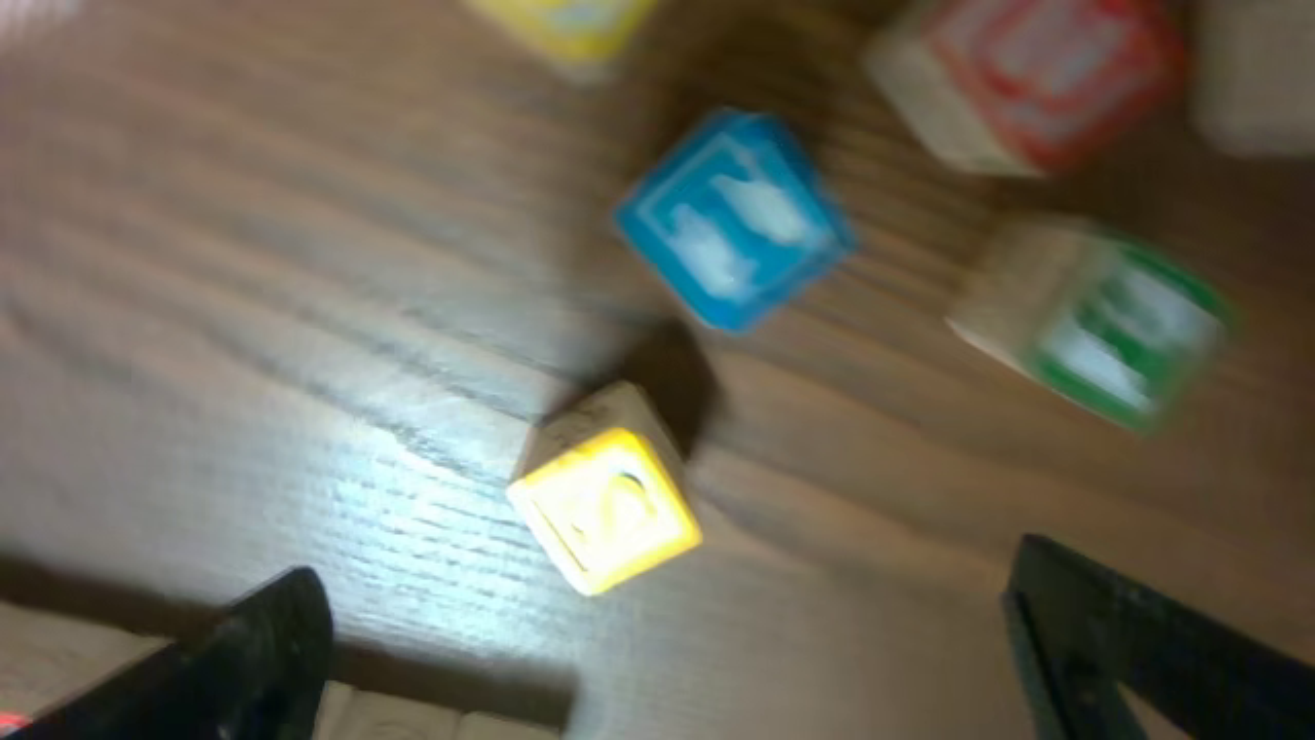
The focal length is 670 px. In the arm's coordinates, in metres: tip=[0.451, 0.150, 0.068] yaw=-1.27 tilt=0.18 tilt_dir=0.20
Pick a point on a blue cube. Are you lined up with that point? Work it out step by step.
Blue cube: pixel (734, 214)
Where the gripper would land: (647, 488)
Error right in the image ≈ 0.016 m
Error up in the image ≈ 0.054 m
Image right, in the arm's axes = (cos(yaw), sin(yaw)) = (cos(-1.27), sin(-1.27)) = (0.296, -0.955)
Image up, in the arm's axes = (-sin(yaw), cos(yaw)) = (0.955, 0.296)
Move = error right × image right + error up × image up = 0.016 × (0.296, -0.955) + 0.054 × (0.955, 0.296) = (0.056, 0.001) m
Target = tip + move = (0.451, 0.150) + (0.056, 0.001) = (0.507, 0.151) m
Length of the move = √(0.056² + 0.001²) = 0.056 m
Lined up (within 0.02 m)? 0.056 ≥ 0.02, so no
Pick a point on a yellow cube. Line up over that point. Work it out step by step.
Yellow cube: pixel (607, 510)
Where the gripper would land: (647, 488)
Error right in the image ≈ -0.008 m
Error up in the image ≈ -0.005 m
Image right, in the arm's axes = (cos(yaw), sin(yaw)) = (cos(-1.27), sin(-1.27)) = (0.296, -0.955)
Image up, in the arm's axes = (-sin(yaw), cos(yaw)) = (0.955, 0.296)
Move = error right × image right + error up × image up = -0.008 × (0.296, -0.955) + (-0.005) × (0.955, 0.296) = (-0.007, 0.006) m
Target = tip + move = (0.451, 0.150) + (-0.007, 0.006) = (0.444, 0.156) m
Length of the move = √((-0.007)² + 0.006²) = 0.009 m
Lined up already (within 0.02 m)? 0.009 < 0.02, so yes
